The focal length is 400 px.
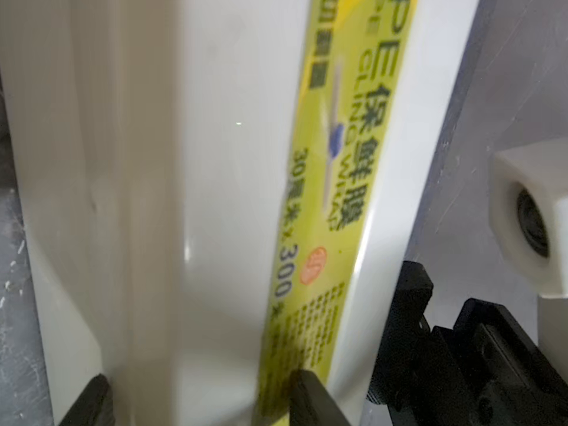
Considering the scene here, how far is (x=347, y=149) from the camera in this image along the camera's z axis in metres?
0.076

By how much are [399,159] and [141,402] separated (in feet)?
0.231

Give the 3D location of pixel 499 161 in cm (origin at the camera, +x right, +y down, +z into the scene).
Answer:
(5.9, -1.4, 12.7)

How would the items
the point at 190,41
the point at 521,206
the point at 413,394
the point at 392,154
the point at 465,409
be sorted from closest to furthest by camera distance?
the point at 190,41, the point at 392,154, the point at 521,206, the point at 465,409, the point at 413,394

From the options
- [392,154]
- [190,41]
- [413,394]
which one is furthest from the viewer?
[413,394]

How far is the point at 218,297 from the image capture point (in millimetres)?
67

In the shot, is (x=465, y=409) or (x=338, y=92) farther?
(x=465, y=409)

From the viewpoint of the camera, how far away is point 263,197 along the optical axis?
6.5 centimetres

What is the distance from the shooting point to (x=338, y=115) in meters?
0.071

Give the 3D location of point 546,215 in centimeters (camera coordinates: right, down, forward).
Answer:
(6.1, 0.0, 11.1)

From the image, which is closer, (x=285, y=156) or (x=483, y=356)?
(x=285, y=156)

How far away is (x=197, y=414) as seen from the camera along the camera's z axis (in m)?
0.075

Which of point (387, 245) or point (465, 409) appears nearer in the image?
point (387, 245)

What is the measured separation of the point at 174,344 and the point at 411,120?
64 millimetres

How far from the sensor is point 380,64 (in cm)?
7.3

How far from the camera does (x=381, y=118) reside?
0.081 meters

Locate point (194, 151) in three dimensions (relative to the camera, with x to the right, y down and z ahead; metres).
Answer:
(-0.013, -0.008, 0.053)

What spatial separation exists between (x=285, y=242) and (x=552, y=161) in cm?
8.1

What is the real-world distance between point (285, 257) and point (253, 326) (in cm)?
1.4

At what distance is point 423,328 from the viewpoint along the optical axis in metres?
0.194

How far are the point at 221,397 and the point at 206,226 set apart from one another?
3.6 cm

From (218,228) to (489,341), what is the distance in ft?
0.478

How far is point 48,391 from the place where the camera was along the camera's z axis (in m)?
0.148
